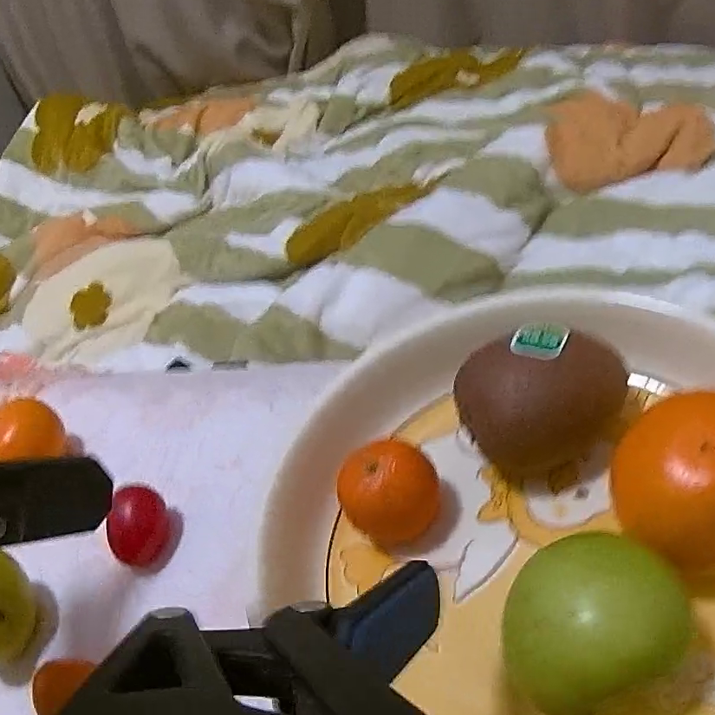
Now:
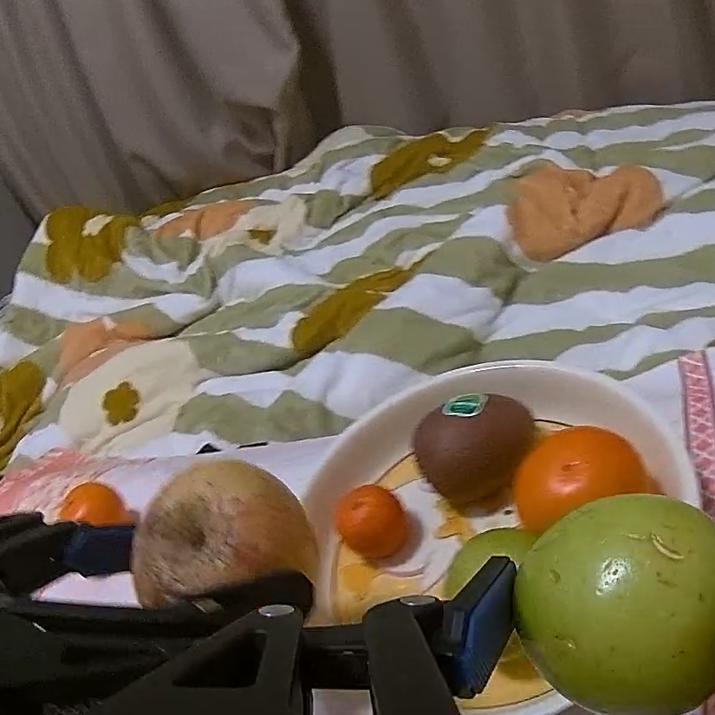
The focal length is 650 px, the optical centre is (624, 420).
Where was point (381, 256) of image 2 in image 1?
[396, 168]
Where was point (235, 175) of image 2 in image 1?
[245, 74]
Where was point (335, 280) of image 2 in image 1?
[343, 189]
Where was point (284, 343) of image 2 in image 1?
[278, 253]
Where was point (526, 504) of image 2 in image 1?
[629, 494]
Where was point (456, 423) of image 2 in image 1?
[525, 363]
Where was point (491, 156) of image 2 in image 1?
[527, 77]
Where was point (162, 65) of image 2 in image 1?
out of view
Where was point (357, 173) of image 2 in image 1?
[377, 81]
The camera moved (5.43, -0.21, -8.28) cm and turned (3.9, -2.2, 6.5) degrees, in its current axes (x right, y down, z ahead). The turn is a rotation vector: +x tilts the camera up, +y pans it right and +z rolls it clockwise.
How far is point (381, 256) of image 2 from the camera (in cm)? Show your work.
Same point in image 1: (396, 168)
Lens distortion: too large to triangulate
Depth: about 86.4 cm
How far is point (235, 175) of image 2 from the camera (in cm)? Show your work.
Same point in image 1: (245, 74)
Lens distortion: too large to triangulate
Depth: about 121.7 cm
